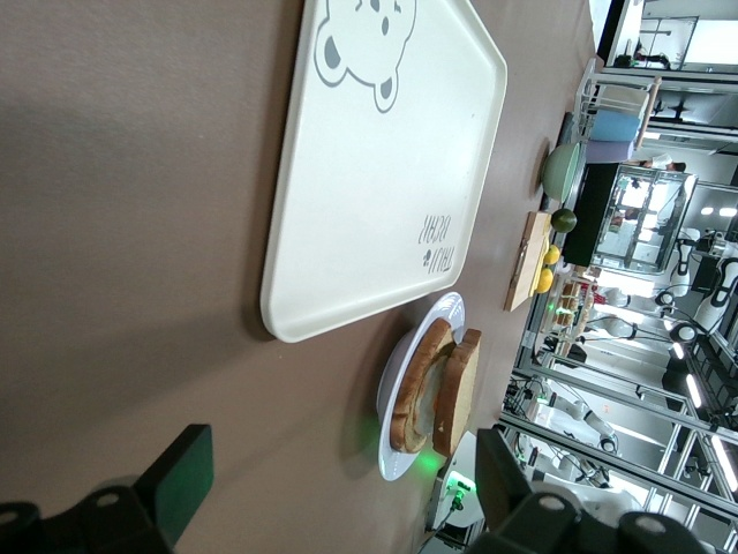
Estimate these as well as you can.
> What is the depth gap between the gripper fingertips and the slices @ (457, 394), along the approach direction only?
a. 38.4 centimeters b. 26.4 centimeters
b. 26.4 centimeters
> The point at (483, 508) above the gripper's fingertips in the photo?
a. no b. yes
a. no
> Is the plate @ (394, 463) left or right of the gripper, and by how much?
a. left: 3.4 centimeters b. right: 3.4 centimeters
b. right: 3.4 centimeters
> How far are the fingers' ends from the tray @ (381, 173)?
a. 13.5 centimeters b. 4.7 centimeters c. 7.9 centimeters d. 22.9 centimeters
d. 22.9 centimeters
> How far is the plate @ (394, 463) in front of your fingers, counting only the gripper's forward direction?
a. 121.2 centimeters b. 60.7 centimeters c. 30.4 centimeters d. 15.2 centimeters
c. 30.4 centimeters
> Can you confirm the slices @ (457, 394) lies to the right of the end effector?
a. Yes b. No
a. Yes
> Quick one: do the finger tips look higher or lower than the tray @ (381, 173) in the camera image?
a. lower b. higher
a. lower
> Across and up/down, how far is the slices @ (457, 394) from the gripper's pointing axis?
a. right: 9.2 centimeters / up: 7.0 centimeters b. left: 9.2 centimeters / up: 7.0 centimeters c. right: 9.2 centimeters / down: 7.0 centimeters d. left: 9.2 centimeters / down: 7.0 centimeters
c. right: 9.2 centimeters / down: 7.0 centimeters
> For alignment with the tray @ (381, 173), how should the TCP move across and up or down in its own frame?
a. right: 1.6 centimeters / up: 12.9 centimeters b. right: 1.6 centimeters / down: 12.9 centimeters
a. right: 1.6 centimeters / up: 12.9 centimeters
